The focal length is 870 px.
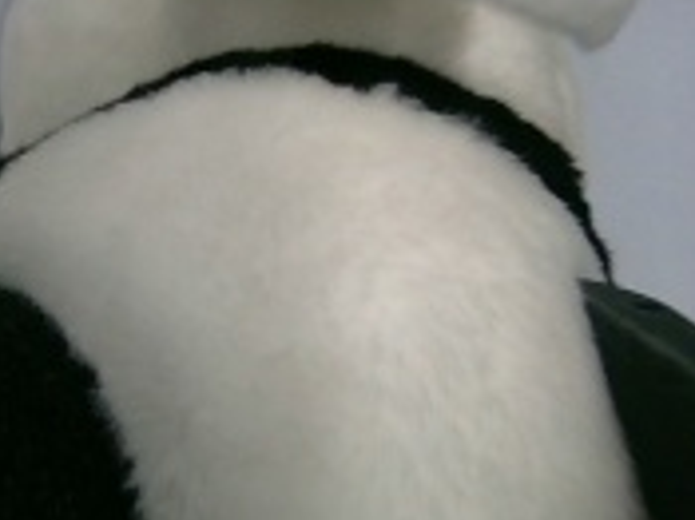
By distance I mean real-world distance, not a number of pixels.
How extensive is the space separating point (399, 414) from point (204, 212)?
0.101ft

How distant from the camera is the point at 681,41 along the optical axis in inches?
11.30

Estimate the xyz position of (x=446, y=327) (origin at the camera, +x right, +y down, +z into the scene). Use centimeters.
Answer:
(0.9, 0.7, 8.9)

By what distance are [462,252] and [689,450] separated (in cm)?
2.8

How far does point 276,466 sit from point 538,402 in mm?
27

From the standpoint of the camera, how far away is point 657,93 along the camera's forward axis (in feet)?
0.919

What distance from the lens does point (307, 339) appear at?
0.279 ft

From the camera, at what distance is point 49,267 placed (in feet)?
0.322

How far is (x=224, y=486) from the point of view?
80mm

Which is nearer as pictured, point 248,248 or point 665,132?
point 248,248

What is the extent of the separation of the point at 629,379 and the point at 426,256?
0.024m

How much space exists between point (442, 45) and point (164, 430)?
0.358 feet

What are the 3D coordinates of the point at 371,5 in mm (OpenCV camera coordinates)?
(4, -48, 168)

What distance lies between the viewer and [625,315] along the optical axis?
3.86 inches

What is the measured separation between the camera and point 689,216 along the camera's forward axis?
0.269 m

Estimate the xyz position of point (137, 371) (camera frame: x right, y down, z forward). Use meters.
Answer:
(-0.022, 0.012, 0.087)

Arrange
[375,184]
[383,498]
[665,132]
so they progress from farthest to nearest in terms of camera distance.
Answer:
[665,132] → [375,184] → [383,498]

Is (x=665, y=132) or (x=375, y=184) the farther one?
(x=665, y=132)

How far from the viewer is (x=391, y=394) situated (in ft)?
0.275

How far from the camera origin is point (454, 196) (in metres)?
0.104

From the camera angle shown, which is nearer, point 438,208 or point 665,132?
point 438,208

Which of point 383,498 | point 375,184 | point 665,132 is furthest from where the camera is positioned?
point 665,132
